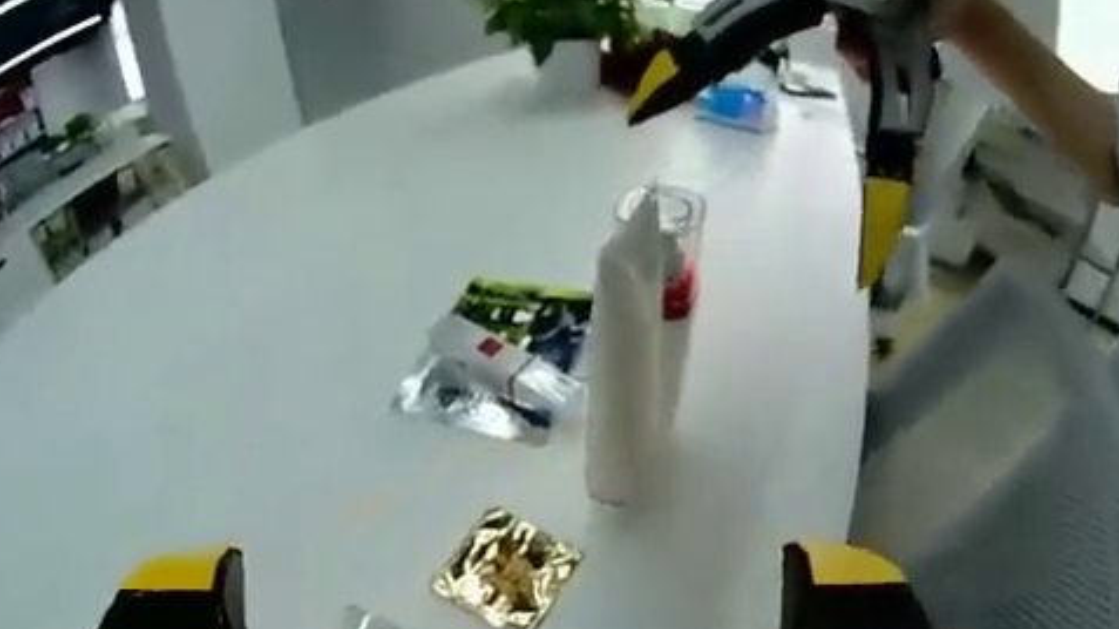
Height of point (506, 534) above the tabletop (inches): 0.0
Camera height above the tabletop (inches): 10.3
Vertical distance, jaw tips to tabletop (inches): 5.6
